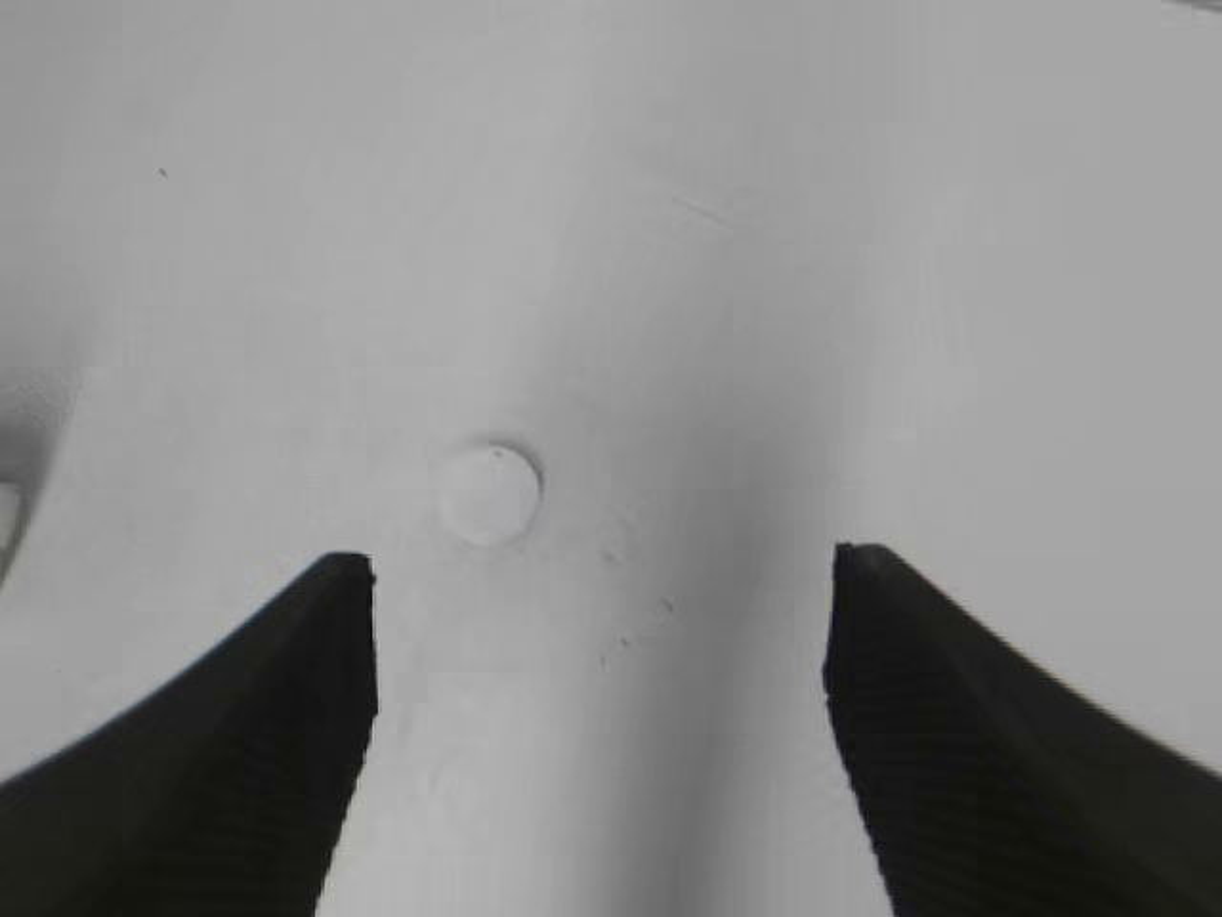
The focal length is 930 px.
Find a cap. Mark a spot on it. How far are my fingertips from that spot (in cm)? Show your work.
Where the fingertips would meet: at (606, 620), depth ≈ 12.1 cm
Cap: at (491, 493), depth ≈ 36.1 cm
Ahead = object depth - fingertip depth = 36.1 - 12.1 = 24.0 cm
Right of the fingertips ≈ -4.7 cm
Down from the fingertips ≈ 0.2 cm
Distance = √(ahead² + right² + down²) = √(24.0² + (-4.7)² + 0.2²) = 24.5 cm
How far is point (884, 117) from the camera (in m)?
0.40
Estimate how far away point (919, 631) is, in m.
0.10
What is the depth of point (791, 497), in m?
0.37
